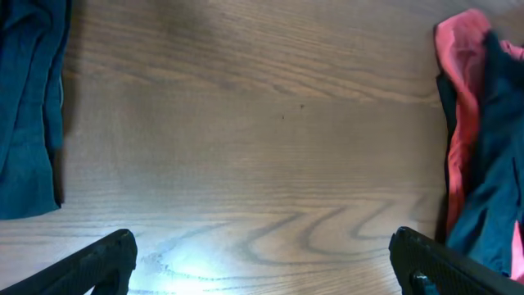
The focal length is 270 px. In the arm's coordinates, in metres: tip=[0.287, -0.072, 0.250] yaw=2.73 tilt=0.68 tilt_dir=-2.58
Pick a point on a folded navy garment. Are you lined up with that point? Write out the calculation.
Folded navy garment: at (29, 106)
Where the gripper would land if lowered straight down: (176, 191)
Offset right in the image ≈ -0.133 m
Offset up in the image ≈ 0.078 m
Image right, in the arm's axes = (cos(yaw), sin(yaw)) = (cos(2.73), sin(2.73)) = (-0.916, 0.400)
Image up, in the arm's axes = (-sin(yaw), cos(yaw)) = (-0.400, -0.916)
Move = offset right × image right + offset up × image up = -0.133 × (-0.916, 0.400) + 0.078 × (-0.400, -0.916) = (0.091, -0.125) m
New position = tip + move = (0.287, -0.072) + (0.091, -0.125) = (0.378, -0.197) m
Length of the move = √(0.091² + (-0.125)²) = 0.155 m
Lined up (within 0.02 m)? 0.155 ≥ 0.02, so no
